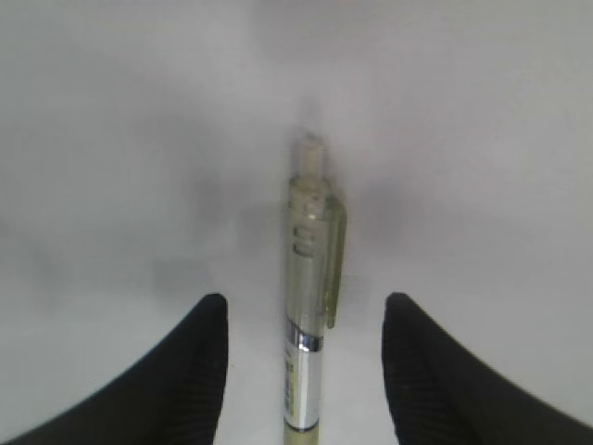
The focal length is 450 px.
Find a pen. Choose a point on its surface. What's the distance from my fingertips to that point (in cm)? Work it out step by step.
Where the fingertips would meet: at (305, 327), depth ≈ 12.0 cm
Pen: at (310, 307), depth ≈ 12.8 cm
Ahead = object depth - fingertip depth = 12.8 - 12.0 = 0.8 cm
Right of the fingertips ≈ 0.2 cm
Down from the fingertips ≈ -0.4 cm
Straight-line distance = sqrt(ahead^2 + right^2 + down^2) = sqrt(0.8^2 + 0.2^2 + (-0.4)^2) = 0.9 cm
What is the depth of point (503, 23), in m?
0.10
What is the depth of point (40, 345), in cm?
14.4
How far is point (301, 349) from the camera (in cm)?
13.3
